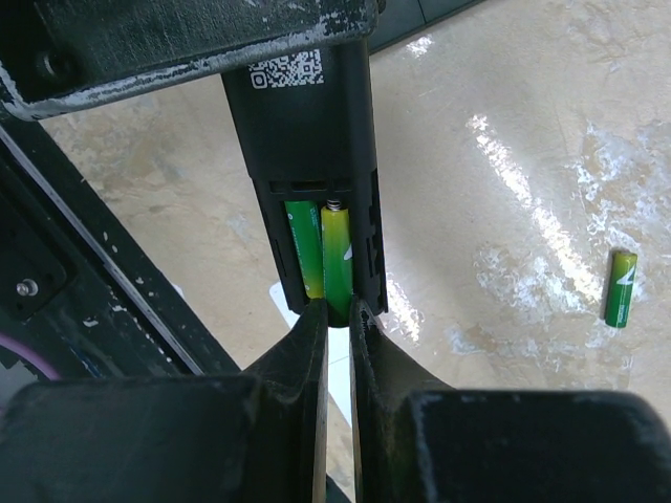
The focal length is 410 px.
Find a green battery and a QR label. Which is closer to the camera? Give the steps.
Green battery: at (621, 285), depth ≈ 22.6 cm
QR label: at (299, 68), depth ≈ 10.1 cm
Comparison: 10.1 < 22.6
Answer: QR label
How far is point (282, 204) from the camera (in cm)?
13.0
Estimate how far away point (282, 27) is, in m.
0.09
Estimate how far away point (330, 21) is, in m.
0.09
